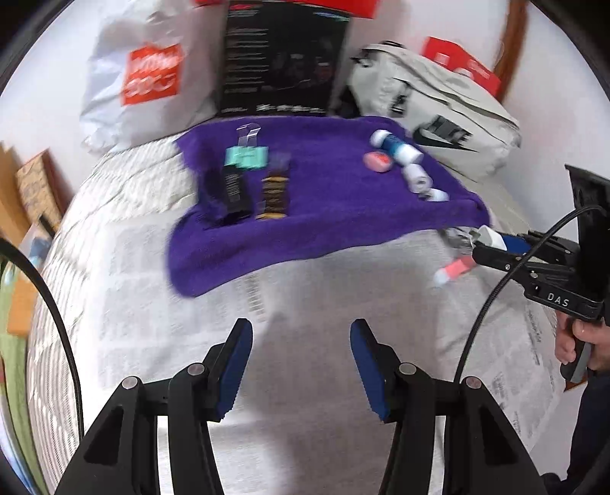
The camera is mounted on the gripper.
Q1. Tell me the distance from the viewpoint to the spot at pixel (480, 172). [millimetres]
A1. 357 mm

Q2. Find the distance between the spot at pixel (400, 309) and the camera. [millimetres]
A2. 179 mm

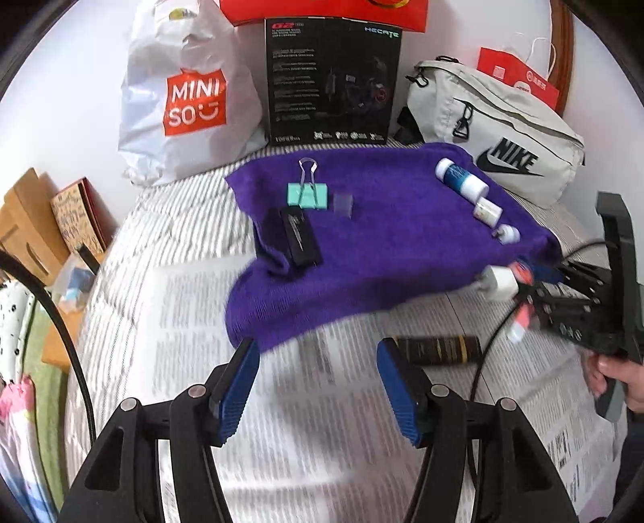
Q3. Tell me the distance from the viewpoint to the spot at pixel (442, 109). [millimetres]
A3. 295 mm

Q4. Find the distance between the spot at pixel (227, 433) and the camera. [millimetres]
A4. 68 mm

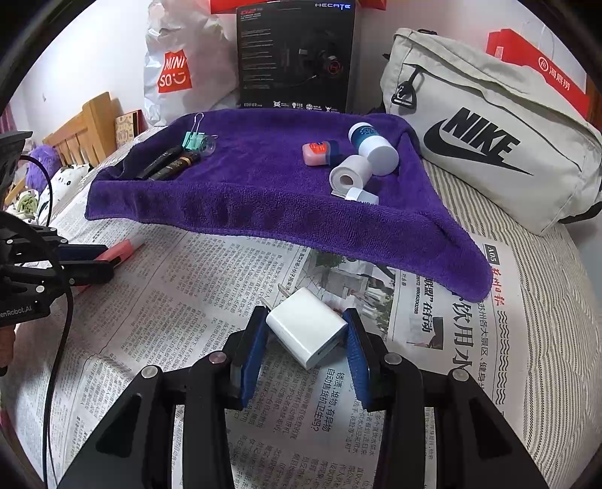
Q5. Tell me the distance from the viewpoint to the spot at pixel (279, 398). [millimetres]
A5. 96 mm

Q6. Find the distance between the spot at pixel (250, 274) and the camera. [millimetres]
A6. 145 mm

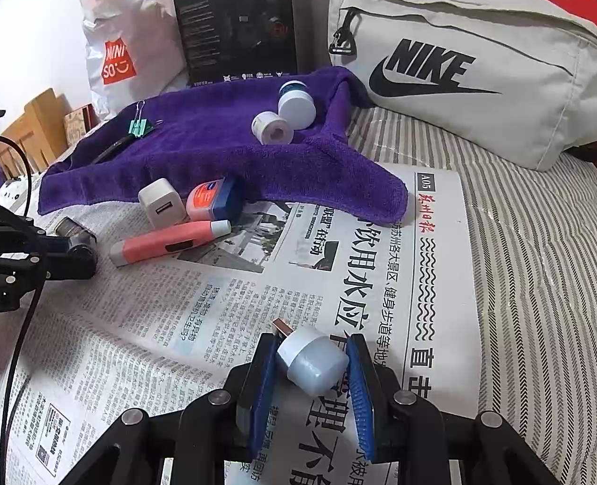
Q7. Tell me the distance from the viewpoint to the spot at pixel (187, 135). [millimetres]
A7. 301 mm

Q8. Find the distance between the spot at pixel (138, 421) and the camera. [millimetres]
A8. 59 mm

